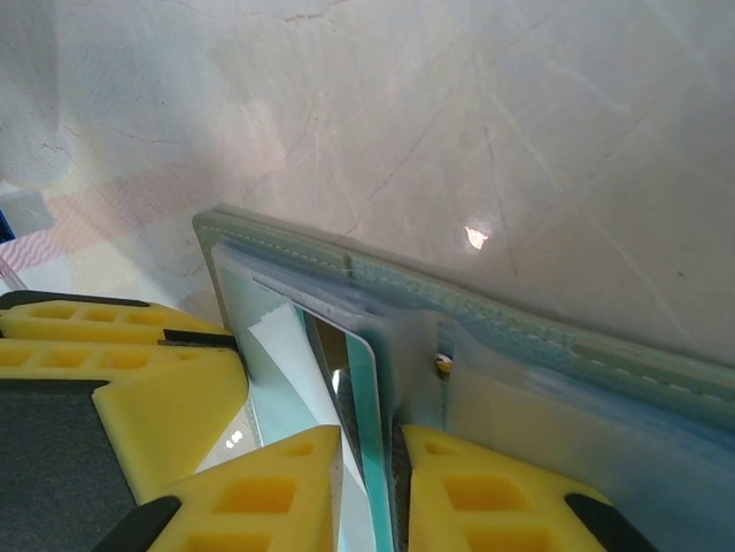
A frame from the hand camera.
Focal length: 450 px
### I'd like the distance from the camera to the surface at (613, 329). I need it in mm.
61 millimeters

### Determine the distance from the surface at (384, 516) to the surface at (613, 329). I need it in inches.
2.8 inches

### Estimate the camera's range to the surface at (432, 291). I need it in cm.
7.7 centimeters

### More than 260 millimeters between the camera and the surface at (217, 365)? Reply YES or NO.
NO

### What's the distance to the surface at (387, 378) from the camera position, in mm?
83 millimeters

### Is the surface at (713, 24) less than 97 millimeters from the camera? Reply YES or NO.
YES

